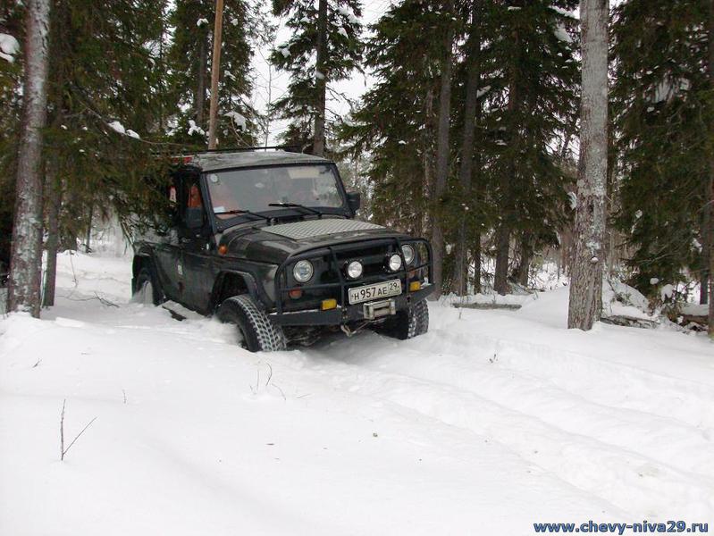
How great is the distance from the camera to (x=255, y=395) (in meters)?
4.15

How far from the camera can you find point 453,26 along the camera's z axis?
11344mm

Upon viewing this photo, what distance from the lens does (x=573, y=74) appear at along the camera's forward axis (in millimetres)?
13555

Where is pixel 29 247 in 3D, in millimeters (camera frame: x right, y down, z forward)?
(-3564, -218, 5871)

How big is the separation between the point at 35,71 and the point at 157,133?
82.2 inches

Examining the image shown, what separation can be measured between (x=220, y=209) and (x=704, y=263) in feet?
24.5

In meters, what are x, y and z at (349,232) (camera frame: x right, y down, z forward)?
(-0.08, -0.37, 5.73)

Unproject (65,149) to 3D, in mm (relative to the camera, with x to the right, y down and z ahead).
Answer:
(-3286, -1336, 6094)

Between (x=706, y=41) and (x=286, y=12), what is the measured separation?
37.8 feet

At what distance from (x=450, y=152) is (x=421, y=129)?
1071 mm

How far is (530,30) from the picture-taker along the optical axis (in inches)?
475

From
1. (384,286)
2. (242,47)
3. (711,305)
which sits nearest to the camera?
(384,286)

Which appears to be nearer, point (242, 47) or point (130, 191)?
point (130, 191)

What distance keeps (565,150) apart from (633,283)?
17.6 ft

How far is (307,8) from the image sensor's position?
52.9 feet

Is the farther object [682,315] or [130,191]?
[682,315]

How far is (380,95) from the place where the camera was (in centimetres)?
1472

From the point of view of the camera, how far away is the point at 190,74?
2048cm

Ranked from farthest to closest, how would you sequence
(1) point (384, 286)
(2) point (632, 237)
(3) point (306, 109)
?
1. (3) point (306, 109)
2. (2) point (632, 237)
3. (1) point (384, 286)

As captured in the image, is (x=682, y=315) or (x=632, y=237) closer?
(x=682, y=315)

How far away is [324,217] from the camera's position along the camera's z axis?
22.0ft

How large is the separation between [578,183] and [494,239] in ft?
31.3

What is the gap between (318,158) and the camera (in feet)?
23.6
